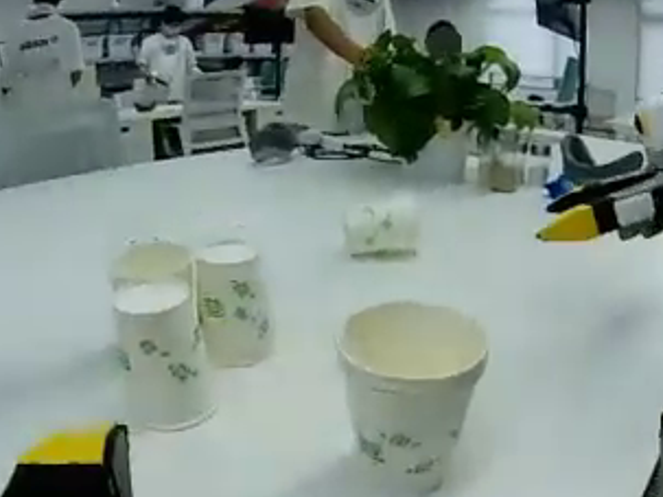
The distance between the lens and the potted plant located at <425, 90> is 30.7 inches.
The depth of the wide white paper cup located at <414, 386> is 7.5 inches.
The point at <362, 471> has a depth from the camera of 9.9 inches.
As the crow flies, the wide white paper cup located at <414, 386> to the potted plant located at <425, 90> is 27.3 inches.
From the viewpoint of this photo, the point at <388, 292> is 18.6 inches away.
